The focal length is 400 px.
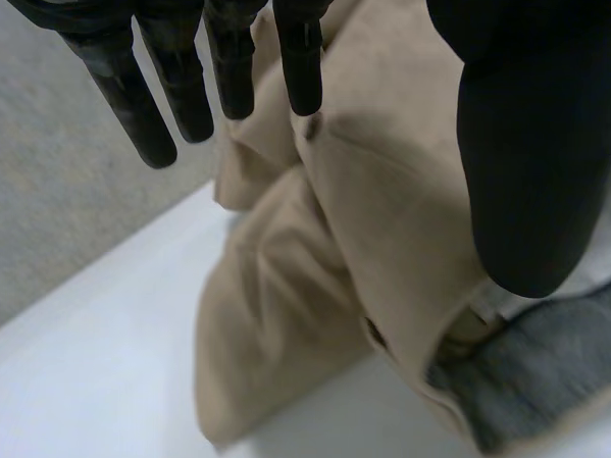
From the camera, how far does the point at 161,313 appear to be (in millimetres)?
323

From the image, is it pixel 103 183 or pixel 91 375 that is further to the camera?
pixel 103 183

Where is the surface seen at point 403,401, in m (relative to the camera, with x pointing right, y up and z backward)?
(0.041, -0.072, -0.164)

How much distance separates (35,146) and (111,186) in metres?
0.105

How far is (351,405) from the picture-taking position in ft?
0.567

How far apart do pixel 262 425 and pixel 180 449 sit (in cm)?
4.6

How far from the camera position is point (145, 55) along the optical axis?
56.6 cm

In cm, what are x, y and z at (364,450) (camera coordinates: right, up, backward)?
(2.3, -8.7, -15.4)

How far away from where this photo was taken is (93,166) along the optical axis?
571 millimetres

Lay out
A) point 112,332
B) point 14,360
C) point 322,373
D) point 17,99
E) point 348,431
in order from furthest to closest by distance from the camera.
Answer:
point 17,99 → point 14,360 → point 112,332 → point 322,373 → point 348,431

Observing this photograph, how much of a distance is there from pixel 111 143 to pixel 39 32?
0.506ft

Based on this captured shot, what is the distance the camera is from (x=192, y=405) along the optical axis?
0.217m

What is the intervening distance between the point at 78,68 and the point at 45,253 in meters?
0.260

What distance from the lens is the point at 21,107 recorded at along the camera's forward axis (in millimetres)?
521

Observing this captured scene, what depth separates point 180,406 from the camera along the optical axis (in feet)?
0.724

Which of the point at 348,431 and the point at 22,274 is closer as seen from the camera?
the point at 348,431

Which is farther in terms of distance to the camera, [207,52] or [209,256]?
[207,52]

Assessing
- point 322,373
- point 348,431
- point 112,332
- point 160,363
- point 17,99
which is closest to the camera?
point 348,431

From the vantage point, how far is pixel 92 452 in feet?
0.728

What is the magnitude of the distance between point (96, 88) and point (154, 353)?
0.434m

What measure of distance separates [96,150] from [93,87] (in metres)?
0.085

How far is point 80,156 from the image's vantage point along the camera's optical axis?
22.11 inches

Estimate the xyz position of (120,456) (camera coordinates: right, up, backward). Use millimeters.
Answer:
(-98, -121, -209)
